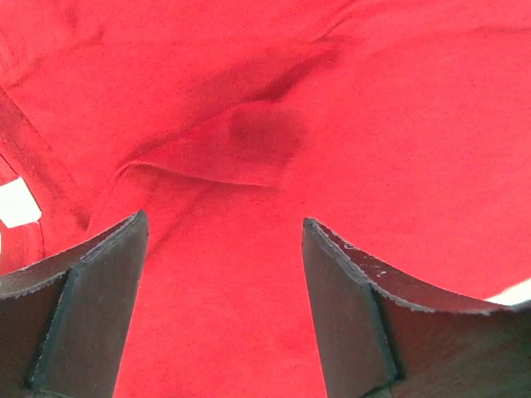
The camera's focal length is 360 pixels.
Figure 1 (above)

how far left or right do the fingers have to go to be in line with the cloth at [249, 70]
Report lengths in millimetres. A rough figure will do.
11 millimeters right.
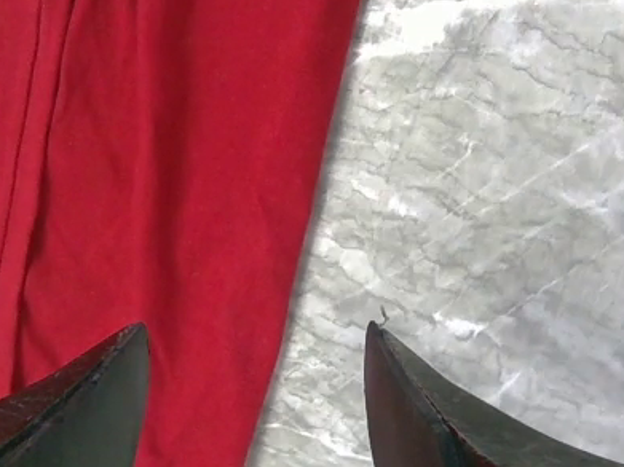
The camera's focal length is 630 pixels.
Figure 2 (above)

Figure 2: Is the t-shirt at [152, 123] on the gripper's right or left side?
Left.
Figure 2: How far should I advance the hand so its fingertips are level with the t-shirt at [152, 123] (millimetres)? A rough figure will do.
104 millimeters.
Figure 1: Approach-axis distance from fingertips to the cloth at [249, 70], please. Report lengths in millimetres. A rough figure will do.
128 millimeters.
